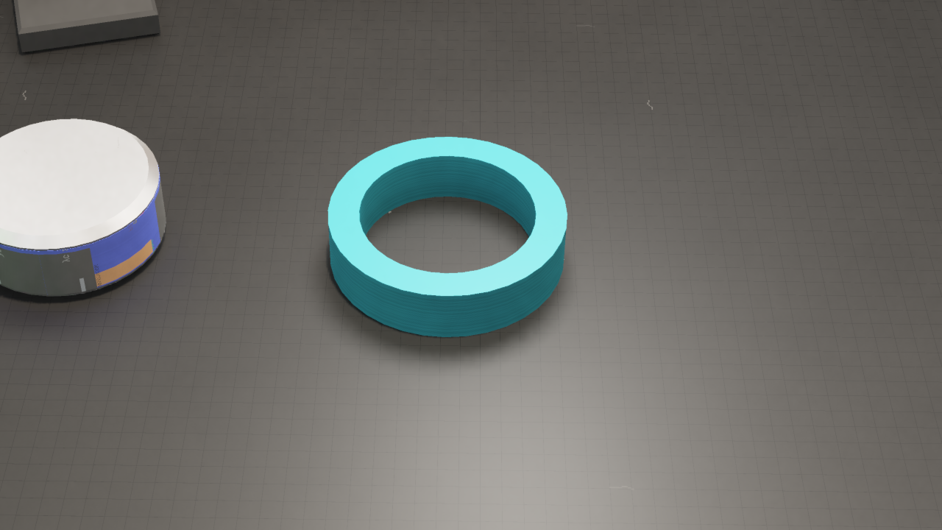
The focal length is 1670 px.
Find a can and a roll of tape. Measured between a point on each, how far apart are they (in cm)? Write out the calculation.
Can: at (76, 207), depth ~ 70.0 cm
Roll of tape: at (447, 293), depth ~ 68.2 cm
Gap in the image plane ~ 16.0 cm
Depth gap = 70.0 - 68.2 = 1.8 cm
Distance = sqrt(gap in the image plane**2 + depth gap**2) = sqrt(16.0**2 + 1.8**2) = 16.1 cm
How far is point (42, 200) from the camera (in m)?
0.70
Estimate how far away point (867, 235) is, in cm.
74.7
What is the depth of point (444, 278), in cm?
68.8
